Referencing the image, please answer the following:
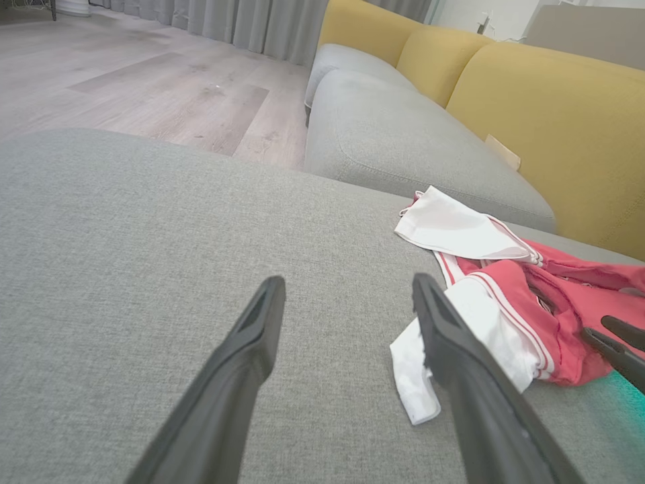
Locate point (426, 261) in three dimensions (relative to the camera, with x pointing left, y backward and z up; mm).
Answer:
(-100, -308, -18)

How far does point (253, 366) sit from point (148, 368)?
12.5 cm

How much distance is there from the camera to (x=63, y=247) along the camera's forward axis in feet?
0.740

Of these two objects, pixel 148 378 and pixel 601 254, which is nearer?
pixel 148 378

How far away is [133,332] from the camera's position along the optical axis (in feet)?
0.609

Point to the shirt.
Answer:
(541,296)

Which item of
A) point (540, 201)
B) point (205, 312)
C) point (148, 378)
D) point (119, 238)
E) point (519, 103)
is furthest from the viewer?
point (519, 103)

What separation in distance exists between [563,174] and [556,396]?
774mm

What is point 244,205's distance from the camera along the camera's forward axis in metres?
0.316

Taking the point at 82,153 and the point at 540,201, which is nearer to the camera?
the point at 82,153

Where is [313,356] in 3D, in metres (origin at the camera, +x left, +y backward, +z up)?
(0.005, -0.197, -0.070)

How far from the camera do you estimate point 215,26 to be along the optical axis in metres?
3.229

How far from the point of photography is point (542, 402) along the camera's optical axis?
8.14 inches

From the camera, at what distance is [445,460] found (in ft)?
0.549

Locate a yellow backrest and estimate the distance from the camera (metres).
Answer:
(601, 142), 0.699 metres

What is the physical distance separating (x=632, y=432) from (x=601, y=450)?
0.042 meters

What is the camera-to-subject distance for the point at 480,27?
6.643 ft

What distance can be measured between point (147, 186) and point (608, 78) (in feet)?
3.369

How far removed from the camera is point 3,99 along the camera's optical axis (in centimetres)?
118.2
